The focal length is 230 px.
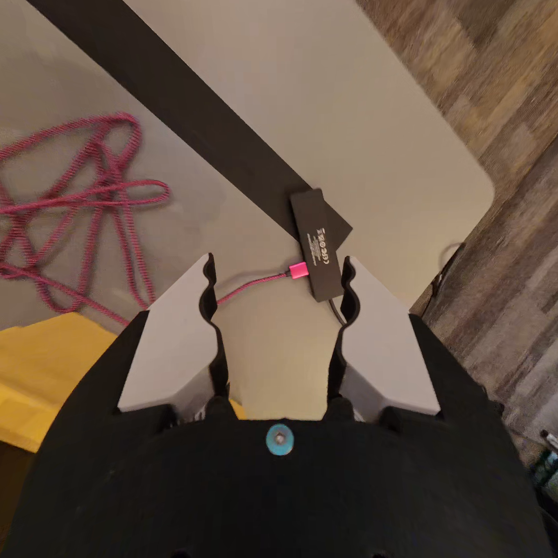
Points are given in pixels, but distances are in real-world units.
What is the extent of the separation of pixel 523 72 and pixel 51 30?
162.4cm

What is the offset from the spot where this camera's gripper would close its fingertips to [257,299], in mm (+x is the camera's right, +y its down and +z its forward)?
(-23, 35, 83)

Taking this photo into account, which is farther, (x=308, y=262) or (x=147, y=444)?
(x=308, y=262)

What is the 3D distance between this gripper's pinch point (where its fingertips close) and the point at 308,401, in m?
0.197

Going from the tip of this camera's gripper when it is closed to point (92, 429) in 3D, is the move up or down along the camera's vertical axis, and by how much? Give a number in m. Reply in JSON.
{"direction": "down", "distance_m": 0.050}

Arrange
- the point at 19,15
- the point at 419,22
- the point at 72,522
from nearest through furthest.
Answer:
the point at 72,522
the point at 19,15
the point at 419,22

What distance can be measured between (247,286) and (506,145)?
146.2 centimetres

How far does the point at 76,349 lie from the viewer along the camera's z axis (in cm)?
16.7

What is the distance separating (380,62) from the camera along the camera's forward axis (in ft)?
0.720

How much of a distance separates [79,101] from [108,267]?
0.129 meters

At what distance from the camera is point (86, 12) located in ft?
0.566

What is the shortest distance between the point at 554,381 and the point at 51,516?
2261mm

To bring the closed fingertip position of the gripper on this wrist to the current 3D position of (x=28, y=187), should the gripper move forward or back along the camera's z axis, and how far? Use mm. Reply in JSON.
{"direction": "forward", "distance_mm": 31}

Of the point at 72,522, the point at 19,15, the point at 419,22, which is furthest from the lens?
the point at 419,22

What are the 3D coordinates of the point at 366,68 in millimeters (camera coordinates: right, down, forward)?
(82, -196, 218)

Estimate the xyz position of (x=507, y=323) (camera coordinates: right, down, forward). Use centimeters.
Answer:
(121.9, 23.5, 124.7)

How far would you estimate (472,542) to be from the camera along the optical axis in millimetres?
38

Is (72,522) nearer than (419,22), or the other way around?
(72,522)

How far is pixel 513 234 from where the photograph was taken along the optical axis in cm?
114.5

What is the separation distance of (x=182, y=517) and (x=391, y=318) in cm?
7.9

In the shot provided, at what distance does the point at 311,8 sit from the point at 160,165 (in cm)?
18.7

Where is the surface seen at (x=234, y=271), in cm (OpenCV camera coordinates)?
(-4.3, -0.8, 22.7)

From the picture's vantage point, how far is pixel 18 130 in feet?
0.579

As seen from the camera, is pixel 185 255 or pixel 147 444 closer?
pixel 147 444

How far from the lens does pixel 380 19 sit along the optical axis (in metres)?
0.851

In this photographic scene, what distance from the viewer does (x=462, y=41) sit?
924 mm

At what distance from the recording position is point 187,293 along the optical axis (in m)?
0.098
